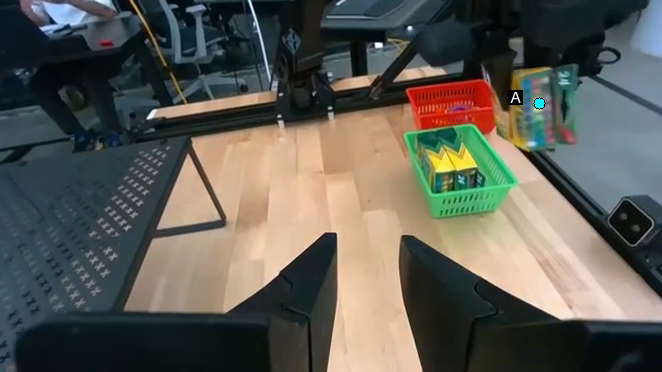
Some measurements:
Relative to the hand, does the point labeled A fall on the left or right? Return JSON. {"answer": "right"}
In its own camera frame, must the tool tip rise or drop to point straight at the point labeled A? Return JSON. {"answer": "up"}
